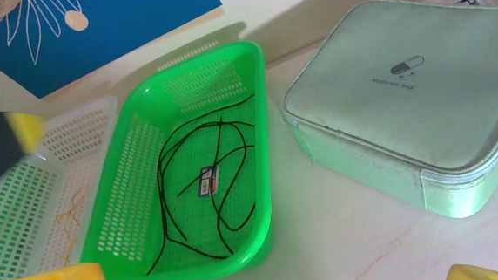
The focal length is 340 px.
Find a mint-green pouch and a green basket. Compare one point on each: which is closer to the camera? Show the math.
Mint-green pouch: at (417, 99), depth: about 36.3 cm
Green basket: at (222, 78), depth: about 58.6 cm
Compare the depths: 36.3 < 58.6
Closer to the camera: mint-green pouch
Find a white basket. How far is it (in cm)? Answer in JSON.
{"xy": [43, 198], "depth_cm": 66.0}
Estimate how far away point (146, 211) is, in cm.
53.3
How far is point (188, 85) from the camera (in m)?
0.60
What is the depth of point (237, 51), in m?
0.55
